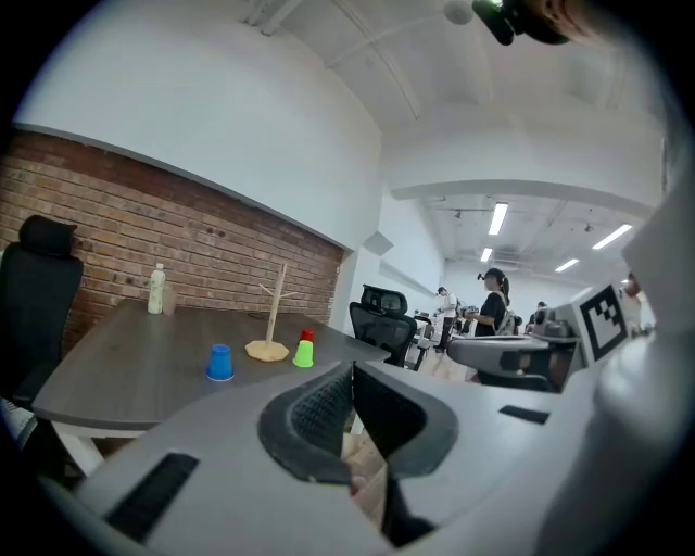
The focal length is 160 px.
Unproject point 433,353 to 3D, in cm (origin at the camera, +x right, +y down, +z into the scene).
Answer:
(195.1, 173.5, 336.3)

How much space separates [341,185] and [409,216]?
1678 millimetres

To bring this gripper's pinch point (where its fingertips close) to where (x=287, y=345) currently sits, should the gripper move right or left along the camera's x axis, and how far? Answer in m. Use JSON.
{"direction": "left", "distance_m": 0.279}

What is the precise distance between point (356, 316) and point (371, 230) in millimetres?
800

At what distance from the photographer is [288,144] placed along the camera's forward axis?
887mm

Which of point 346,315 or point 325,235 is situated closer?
point 325,235

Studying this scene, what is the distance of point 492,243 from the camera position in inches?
150.04

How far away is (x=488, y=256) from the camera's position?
408.7 cm

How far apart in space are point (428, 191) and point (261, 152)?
1496mm

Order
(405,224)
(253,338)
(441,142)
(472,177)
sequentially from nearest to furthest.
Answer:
(253,338) < (472,177) < (441,142) < (405,224)

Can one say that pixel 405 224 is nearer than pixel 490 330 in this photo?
No

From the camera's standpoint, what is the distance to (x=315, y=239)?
1369mm

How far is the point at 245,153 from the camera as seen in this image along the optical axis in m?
0.708

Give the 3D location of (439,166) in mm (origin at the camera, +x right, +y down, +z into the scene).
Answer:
(864, -1084, 1283)

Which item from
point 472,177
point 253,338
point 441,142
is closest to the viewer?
point 253,338

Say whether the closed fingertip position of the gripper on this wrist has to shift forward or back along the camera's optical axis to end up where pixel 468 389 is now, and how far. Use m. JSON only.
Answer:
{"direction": "back", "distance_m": 0.052}

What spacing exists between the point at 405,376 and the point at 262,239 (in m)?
1.171

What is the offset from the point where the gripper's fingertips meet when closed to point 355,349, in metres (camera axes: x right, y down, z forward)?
(0.024, 0.313, 0.702)

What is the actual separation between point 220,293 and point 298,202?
77.6 centimetres

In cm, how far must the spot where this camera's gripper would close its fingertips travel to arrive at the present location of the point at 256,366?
50.4

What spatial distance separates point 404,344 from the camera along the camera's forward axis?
1.024 meters

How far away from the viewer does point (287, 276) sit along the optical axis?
47.55 inches

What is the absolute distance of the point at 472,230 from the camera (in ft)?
11.579

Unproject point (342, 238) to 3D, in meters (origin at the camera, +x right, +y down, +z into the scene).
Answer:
(-0.061, -0.358, 1.420)

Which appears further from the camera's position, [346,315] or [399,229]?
[399,229]

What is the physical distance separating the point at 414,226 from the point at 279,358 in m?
2.945

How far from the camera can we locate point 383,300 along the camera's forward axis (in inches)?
40.66
